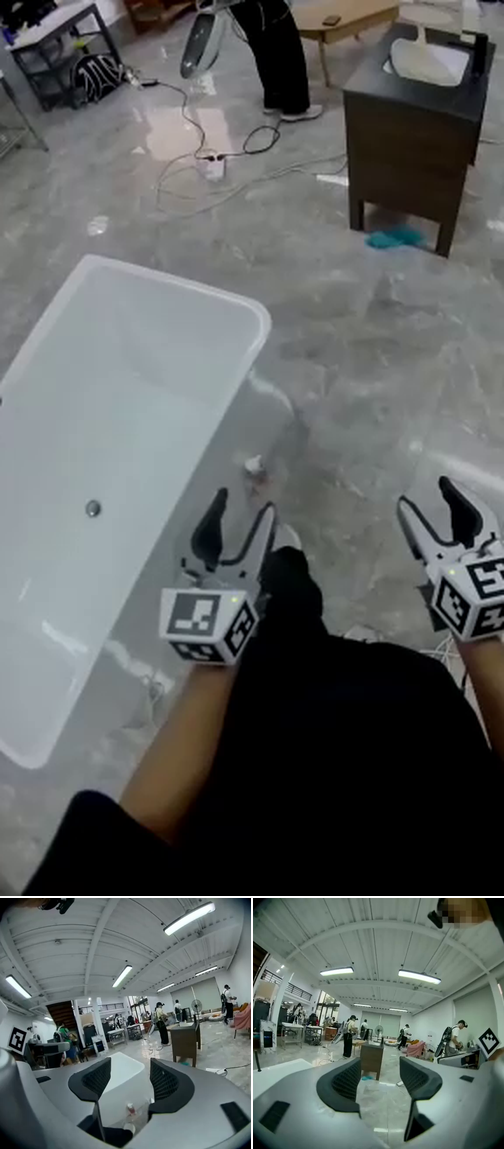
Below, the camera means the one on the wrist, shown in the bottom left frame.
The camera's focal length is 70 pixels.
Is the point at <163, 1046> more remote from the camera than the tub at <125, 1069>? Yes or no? yes
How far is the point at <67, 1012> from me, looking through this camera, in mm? about 3517 mm
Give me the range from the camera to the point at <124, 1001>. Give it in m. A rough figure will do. about 5.54 m
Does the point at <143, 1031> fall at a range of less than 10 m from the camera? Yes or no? yes
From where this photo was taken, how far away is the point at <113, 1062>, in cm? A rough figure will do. about 105 cm
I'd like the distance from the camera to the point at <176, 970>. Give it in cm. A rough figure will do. about 256 cm
